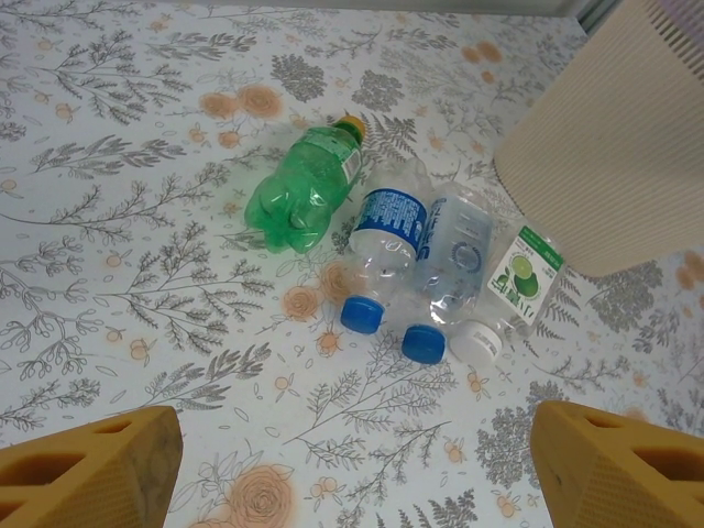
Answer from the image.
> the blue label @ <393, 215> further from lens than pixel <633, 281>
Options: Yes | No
No
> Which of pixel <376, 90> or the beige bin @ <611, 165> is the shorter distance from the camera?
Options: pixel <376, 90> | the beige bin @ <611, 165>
the beige bin @ <611, 165>
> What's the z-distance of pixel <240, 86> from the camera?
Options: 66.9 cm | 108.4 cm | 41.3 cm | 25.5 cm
41.3 cm
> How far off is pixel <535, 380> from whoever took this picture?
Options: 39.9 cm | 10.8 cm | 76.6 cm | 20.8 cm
39.9 cm
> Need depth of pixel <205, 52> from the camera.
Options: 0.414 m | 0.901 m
0.414 m
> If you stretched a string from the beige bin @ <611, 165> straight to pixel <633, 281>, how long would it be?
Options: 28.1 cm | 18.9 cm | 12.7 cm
18.9 cm
